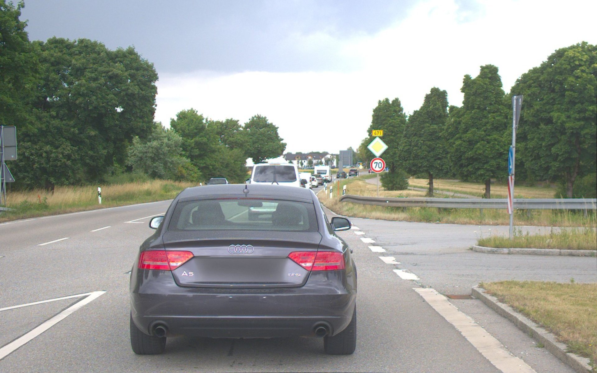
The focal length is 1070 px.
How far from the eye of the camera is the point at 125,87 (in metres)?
66.6

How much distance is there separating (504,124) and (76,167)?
3207 centimetres

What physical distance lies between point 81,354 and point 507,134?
71830mm

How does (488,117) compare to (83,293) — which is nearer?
(83,293)

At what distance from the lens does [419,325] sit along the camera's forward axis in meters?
10.7

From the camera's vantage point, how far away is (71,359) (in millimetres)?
8328

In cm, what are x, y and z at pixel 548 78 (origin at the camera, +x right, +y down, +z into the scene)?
(1460, -599, 6185)

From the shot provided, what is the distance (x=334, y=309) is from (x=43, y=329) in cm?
374

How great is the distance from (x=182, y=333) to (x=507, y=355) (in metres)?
2.89

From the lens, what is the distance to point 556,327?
31.7 ft

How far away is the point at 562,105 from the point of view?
200 feet

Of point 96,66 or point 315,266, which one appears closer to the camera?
point 315,266

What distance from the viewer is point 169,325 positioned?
766 centimetres

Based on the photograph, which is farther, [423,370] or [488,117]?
[488,117]

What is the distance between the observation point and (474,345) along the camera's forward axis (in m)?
9.33

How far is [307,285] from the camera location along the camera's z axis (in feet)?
25.4

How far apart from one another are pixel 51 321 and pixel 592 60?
2101 inches

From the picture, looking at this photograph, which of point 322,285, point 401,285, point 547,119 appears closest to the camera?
point 322,285

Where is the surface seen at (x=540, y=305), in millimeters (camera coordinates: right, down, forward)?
(2615, 1300, 11399)

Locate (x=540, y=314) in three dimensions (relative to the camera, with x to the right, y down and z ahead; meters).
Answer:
(2.44, 1.31, 10.67)

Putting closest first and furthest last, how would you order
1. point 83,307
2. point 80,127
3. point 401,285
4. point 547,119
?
point 83,307
point 401,285
point 547,119
point 80,127

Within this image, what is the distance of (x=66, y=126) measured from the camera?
64819 mm

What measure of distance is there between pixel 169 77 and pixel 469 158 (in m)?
24.3
